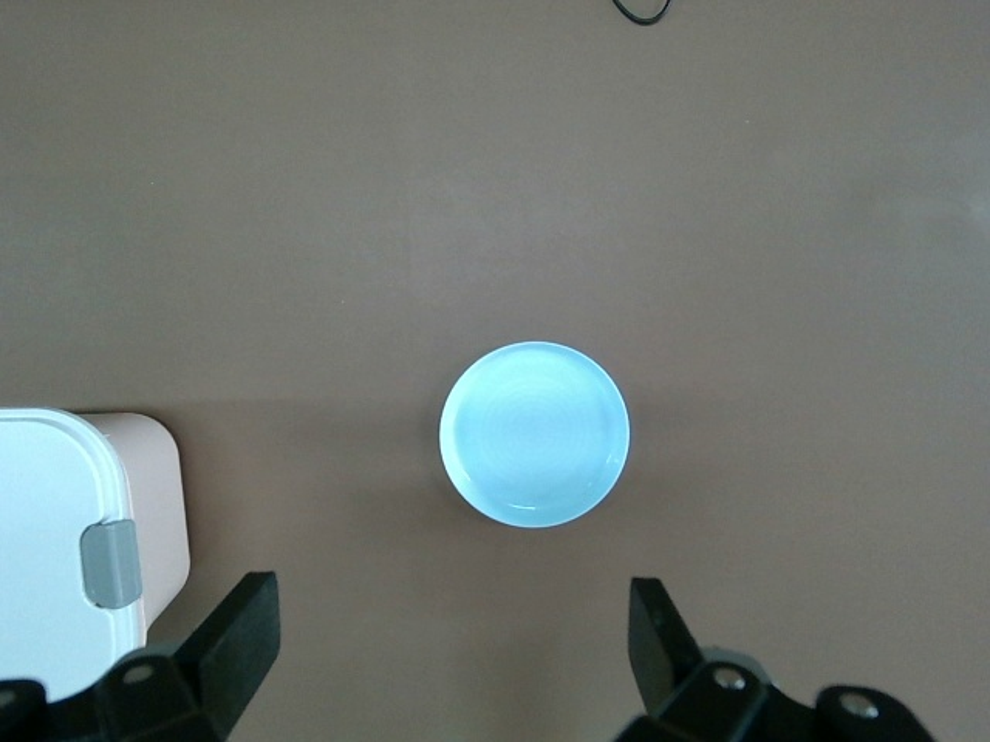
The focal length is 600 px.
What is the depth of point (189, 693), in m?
0.11
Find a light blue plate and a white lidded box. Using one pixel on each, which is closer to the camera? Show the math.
Light blue plate: pixel (534, 433), depth ≈ 59.5 cm
White lidded box: pixel (48, 524), depth ≈ 43.5 cm
Depths: 43.5 < 59.5
Answer: white lidded box
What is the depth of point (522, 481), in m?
0.60
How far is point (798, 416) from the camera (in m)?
0.60
